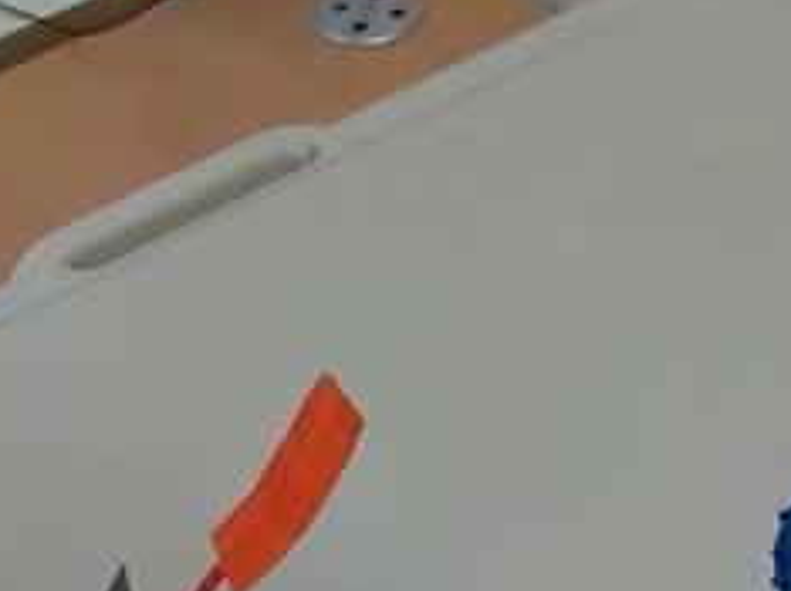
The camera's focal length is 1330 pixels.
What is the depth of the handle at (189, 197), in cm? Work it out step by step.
Physical size ≈ 12.8 cm
Edge pixels: (19, 279), (327, 132)
Size in pixels = √((327 − 19)² + (279 − 132)²) = 341 px
Distance = focal length × physical size ÷ size in pixels = 1330 × 12.8 ÷ 341 = 49.9 cm
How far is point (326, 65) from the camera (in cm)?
88.3
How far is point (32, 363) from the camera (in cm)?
43.7
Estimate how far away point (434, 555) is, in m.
0.381
